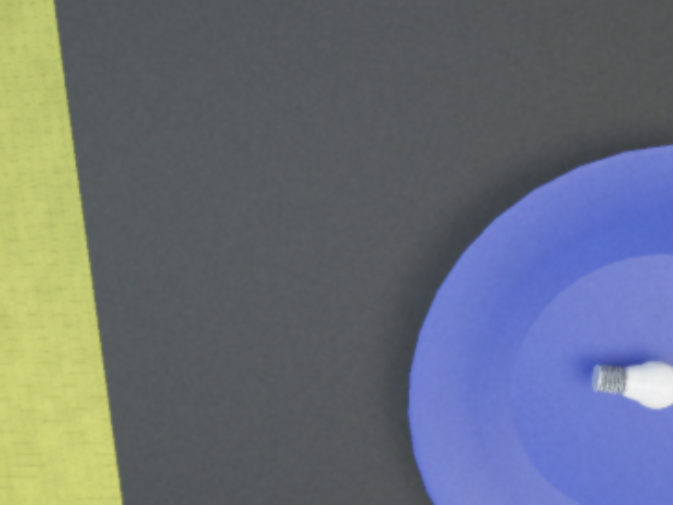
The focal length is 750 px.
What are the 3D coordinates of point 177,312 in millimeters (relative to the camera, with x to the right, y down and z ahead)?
(-84, 32, 396)

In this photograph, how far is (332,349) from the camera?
0.391 m

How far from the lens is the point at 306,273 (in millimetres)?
386

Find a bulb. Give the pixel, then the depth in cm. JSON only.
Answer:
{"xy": [640, 382], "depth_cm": 35.3}

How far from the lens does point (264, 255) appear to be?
15.22 inches

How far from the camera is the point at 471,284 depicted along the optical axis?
0.358 metres

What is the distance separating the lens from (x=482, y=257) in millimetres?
353

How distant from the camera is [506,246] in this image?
35.4cm

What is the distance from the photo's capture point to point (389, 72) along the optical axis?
0.366 metres

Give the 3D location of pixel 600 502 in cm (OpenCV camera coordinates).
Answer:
(13.9, 13.2, 38.4)

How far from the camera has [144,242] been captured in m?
0.392
